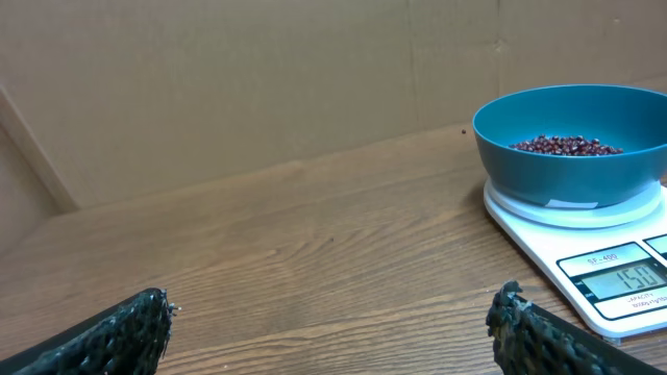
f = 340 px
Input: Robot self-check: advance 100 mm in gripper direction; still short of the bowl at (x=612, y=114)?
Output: yes
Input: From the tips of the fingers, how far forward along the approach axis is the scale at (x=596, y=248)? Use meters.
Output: About 0.154 m, forward only.
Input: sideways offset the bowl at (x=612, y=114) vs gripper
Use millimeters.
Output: Estimate: 285 mm right.
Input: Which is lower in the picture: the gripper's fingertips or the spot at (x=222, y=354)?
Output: The spot at (x=222, y=354) is lower in the picture.
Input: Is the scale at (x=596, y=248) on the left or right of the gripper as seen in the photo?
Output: Easy: right.
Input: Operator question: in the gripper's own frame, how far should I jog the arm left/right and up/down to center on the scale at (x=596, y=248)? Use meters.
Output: The gripper should go 0.215 m right and 0.092 m down.
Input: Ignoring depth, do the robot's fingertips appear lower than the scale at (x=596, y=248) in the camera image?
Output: Yes.
